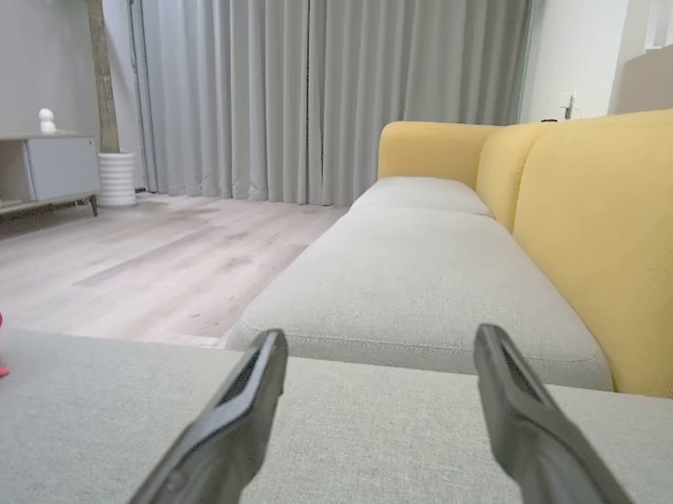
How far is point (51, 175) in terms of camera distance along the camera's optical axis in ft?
8.88

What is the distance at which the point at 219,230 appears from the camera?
2.87 m

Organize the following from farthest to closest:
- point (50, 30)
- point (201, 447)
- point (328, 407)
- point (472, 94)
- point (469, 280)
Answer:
point (472, 94)
point (50, 30)
point (469, 280)
point (328, 407)
point (201, 447)

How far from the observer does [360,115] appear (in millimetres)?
3773

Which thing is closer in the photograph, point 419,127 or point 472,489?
point 472,489

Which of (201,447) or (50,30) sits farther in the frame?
(50,30)

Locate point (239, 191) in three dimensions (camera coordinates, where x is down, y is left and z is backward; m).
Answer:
(-0.500, 0.808, -4.078)

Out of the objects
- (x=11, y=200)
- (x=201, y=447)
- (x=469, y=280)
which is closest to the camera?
(x=201, y=447)

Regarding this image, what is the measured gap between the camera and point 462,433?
34.8 cm

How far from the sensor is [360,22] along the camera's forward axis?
3.62 m

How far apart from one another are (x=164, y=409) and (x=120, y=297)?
1.50 m

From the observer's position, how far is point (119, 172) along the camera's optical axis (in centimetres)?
337.4

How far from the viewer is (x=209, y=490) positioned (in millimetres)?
69

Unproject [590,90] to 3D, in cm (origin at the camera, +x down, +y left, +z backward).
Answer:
(-65.7, -103.3, -188.0)

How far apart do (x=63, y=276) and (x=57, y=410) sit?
1.78 metres

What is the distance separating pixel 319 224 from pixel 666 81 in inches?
84.73

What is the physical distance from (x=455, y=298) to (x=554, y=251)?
0.44 m

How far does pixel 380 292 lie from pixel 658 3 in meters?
1.60

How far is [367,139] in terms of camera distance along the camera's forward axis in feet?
12.47

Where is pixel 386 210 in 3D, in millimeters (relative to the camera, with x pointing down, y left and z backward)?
(-133, -163, -1518)

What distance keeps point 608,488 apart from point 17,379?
0.50 m

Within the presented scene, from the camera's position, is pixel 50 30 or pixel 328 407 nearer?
pixel 328 407

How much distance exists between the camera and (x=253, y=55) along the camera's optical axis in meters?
3.81
